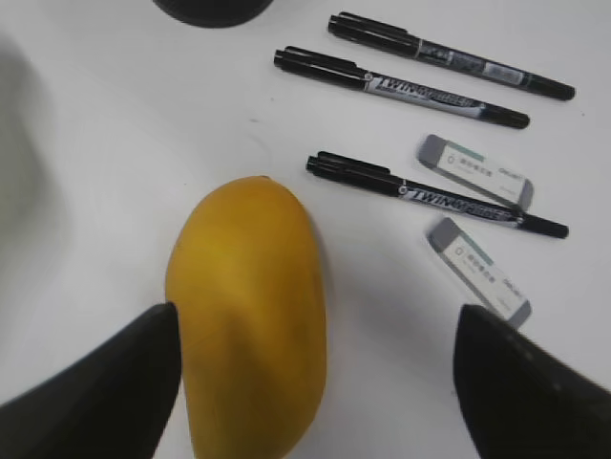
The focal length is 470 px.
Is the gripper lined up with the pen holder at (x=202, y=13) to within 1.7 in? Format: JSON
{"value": false}

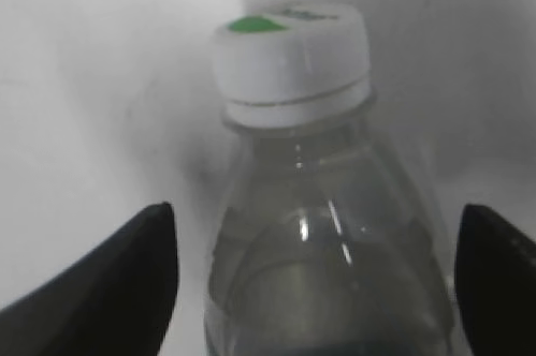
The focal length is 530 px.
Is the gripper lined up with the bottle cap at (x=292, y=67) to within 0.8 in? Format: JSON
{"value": false}

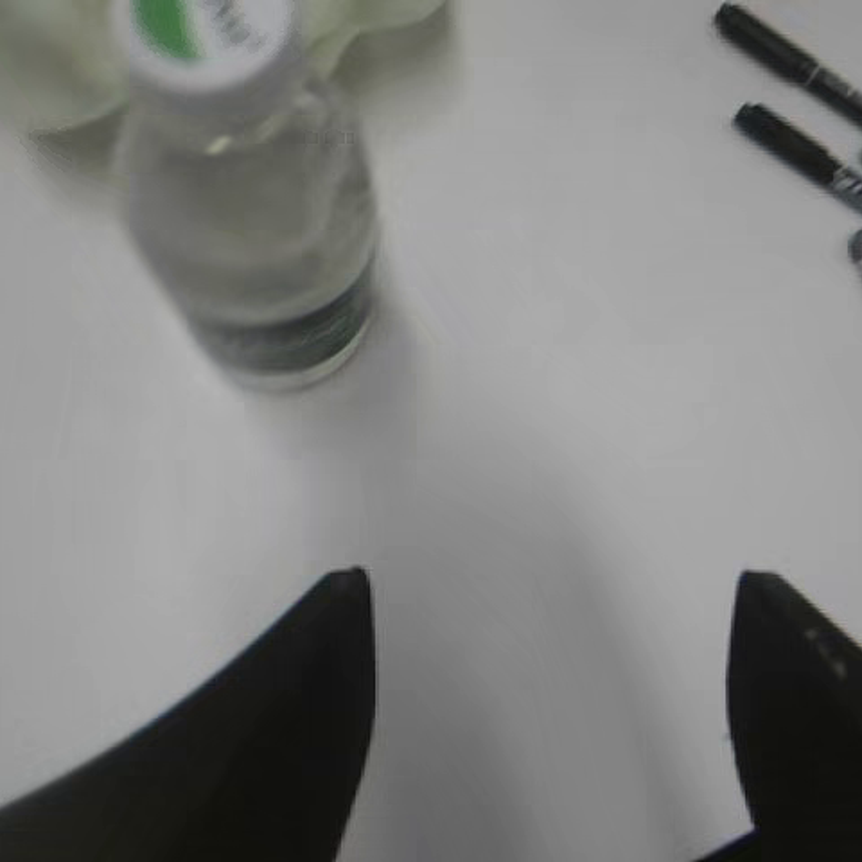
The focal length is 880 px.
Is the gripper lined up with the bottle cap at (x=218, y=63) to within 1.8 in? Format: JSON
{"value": false}

